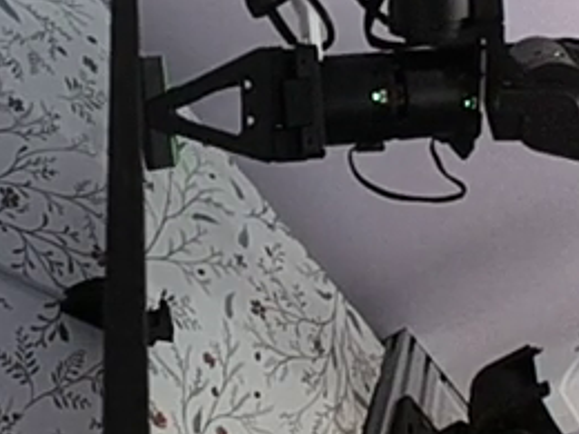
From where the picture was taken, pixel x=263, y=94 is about 436 millimetres away.
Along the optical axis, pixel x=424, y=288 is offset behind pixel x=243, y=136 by 350 millimetres.
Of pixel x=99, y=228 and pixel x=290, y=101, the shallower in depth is pixel x=290, y=101.
